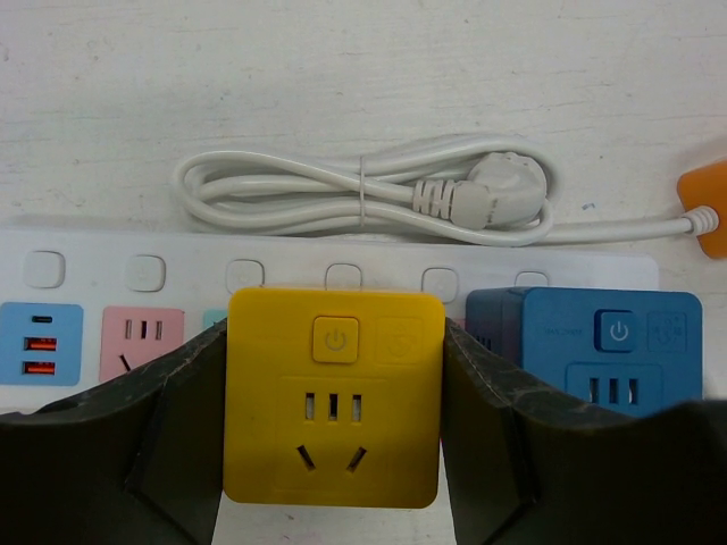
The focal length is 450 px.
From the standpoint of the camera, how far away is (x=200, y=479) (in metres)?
0.106

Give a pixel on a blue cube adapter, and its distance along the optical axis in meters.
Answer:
(613, 352), 0.137 meters

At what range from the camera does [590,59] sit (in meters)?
0.234

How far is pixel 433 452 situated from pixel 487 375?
0.038 m

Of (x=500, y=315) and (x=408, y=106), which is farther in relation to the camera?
(x=408, y=106)

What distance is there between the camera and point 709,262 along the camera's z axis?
233 mm

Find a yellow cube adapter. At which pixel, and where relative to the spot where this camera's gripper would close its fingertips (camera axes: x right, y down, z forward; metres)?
(333, 397), offset (0.000, 0.016, -0.029)

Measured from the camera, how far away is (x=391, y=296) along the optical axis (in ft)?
0.395

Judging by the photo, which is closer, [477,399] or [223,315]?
[477,399]

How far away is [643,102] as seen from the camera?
9.25 inches

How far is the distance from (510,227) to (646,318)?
7.1 cm

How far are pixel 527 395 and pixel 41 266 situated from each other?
19.3 centimetres

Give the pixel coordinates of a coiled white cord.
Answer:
(364,193)

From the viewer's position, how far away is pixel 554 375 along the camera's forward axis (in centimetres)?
13.5

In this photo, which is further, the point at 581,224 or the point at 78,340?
the point at 581,224

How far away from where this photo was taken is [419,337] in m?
0.120

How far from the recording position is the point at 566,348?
13.7 cm

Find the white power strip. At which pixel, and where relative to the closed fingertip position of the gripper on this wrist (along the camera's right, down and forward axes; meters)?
[148,244], offset (-0.079, -0.030, 0.032)

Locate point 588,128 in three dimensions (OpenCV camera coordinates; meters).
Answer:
(0.123, -0.078, 0.233)

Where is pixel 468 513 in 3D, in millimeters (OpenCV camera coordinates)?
(26, 54, 100)

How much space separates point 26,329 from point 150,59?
141mm
